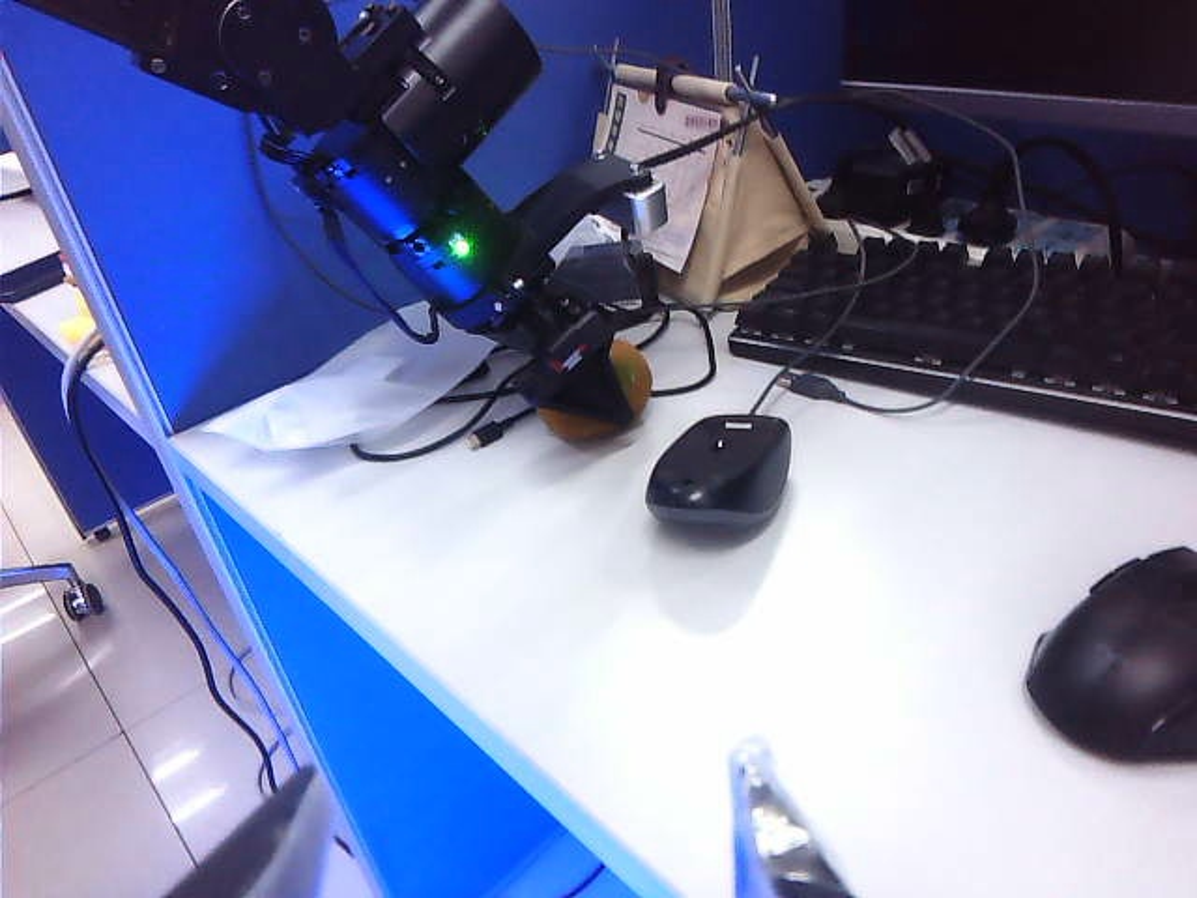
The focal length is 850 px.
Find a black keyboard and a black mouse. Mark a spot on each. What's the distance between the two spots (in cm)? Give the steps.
Black keyboard: at (1104, 350), depth ≈ 45.3 cm
Black mouse: at (1111, 678), depth ≈ 30.0 cm
Gap in the image plane ≈ 15.8 cm
Depth gap = 45.3 - 30.0 = 15.3 cm
Total distance = √(gap in the image plane² + depth gap²) = √(15.8² + 15.3²) = 22.0 cm
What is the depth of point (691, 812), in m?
0.304
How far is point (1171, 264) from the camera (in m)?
0.499
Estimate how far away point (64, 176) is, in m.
0.484
